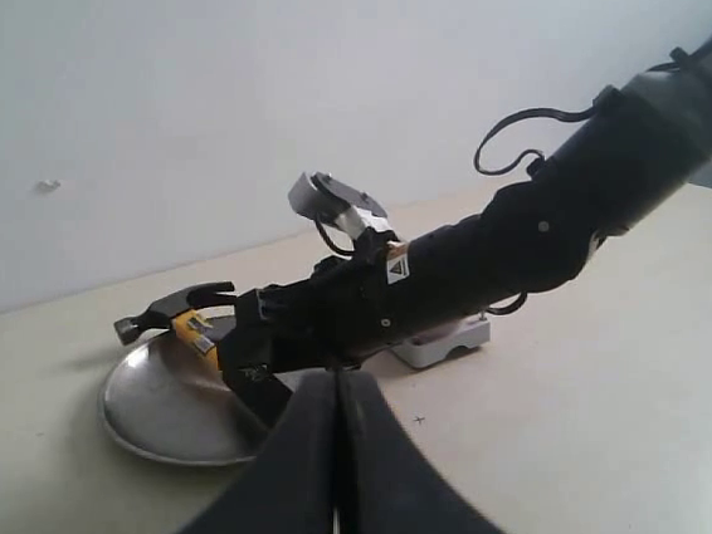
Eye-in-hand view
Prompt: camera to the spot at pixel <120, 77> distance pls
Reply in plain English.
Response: It's about 626 mm away.

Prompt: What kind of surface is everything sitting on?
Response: It's a plain, light-coloured flat surface with a pale wall behind it.

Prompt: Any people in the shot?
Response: No, there's nobody in view.

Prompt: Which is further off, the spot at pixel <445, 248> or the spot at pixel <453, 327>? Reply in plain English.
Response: I'd go with the spot at pixel <453, 327>.

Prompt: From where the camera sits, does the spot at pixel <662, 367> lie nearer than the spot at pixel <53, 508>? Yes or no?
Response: No.

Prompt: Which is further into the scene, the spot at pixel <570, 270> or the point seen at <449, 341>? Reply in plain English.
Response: The more distant is the point seen at <449, 341>.

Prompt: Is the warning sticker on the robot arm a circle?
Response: No, it shows a triangle.

